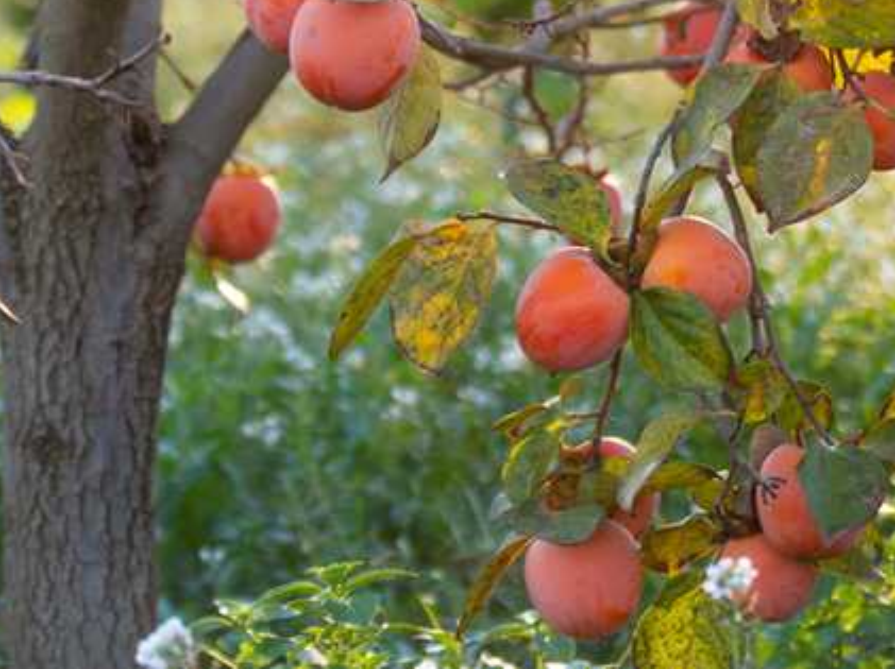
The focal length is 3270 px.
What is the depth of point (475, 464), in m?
3.060
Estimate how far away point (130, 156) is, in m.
2.407
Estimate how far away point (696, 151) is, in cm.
174.1
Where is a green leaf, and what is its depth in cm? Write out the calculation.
Location: (443, 292)
Opposite edges: (413, 362), (475, 221)
Span in pixels = sqrt((475 - 413)^2 + (362 - 221)^2) = 154 px
Real span: about 8.4 cm
Depth = focal length * real span / span in pixels = 3270 * 8.4 / 154 = 178.4 cm
